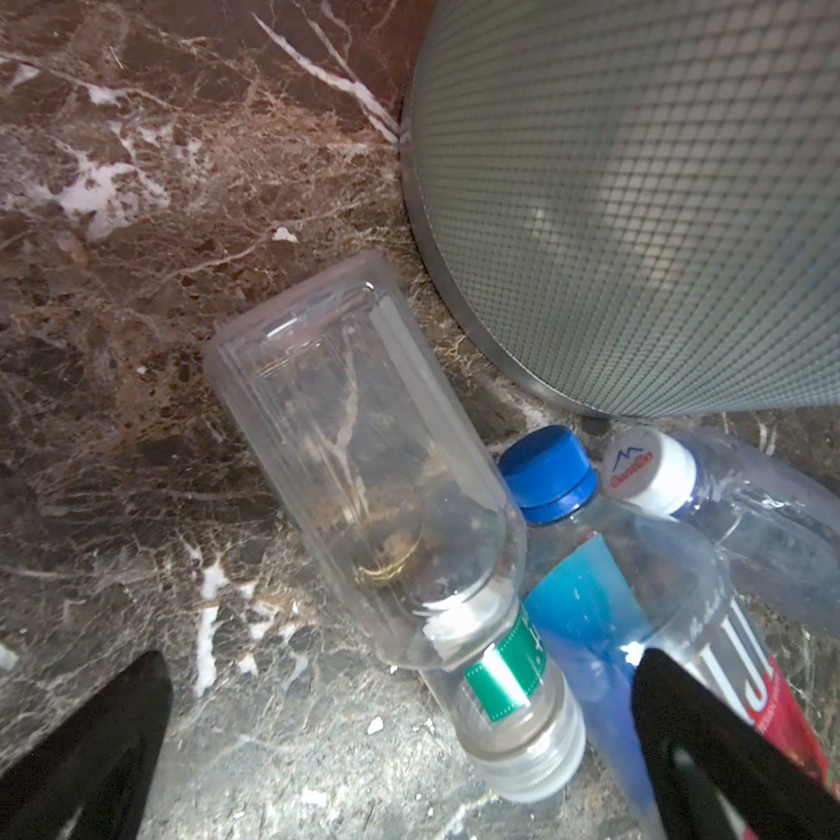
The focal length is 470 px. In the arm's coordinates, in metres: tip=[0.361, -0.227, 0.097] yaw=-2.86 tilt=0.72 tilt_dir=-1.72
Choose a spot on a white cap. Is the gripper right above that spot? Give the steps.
White cap: pixel (645, 462)
Going straight down, the gripper lands at: (312, 596)
Error right in the picture ≈ 0.122 m
Error up in the picture ≈ 0.045 m
Picture right, in the arm's axes = (cos(yaw), sin(yaw)) = (cos(-2.86), sin(-2.86)) = (-0.961, -0.278)
Picture up, in the arm's axes = (-sin(yaw), cos(yaw)) = (0.278, -0.961)
Move = error right × picture right + error up × picture up = 0.122 × (-0.961, -0.278) + 0.045 × (0.278, -0.961) = (-0.105, -0.077) m
Goal = tip + move = (0.361, -0.227) + (-0.105, -0.077) = (0.256, -0.304) m
Distance to move = √((-0.105)² + (-0.077)²) = 0.130 m
Lined up (within 0.02 m)? 0.130 ≥ 0.02, so no
